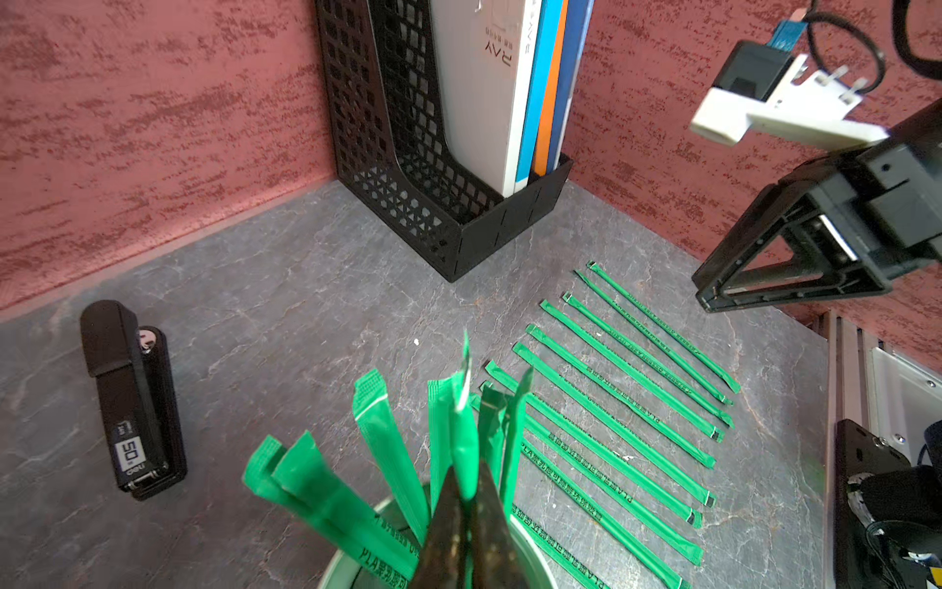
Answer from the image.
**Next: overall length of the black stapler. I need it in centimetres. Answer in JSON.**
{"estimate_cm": 15.1}

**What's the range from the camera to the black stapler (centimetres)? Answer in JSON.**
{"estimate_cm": 25.2}

